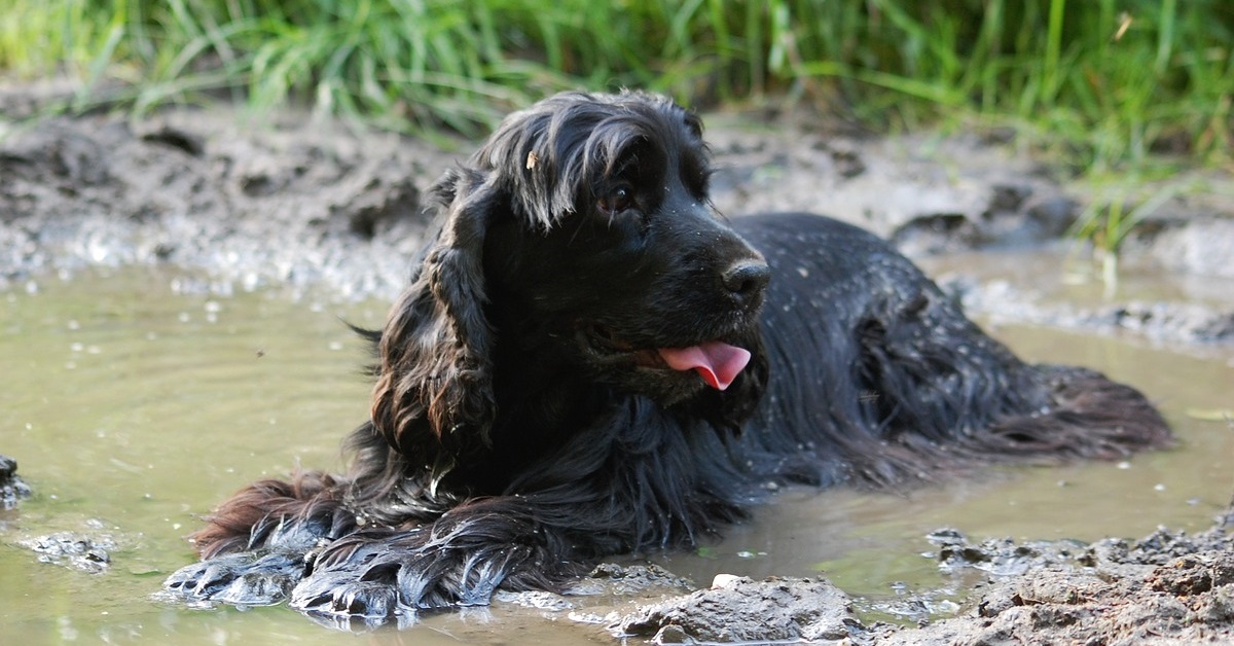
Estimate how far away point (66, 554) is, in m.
3.643
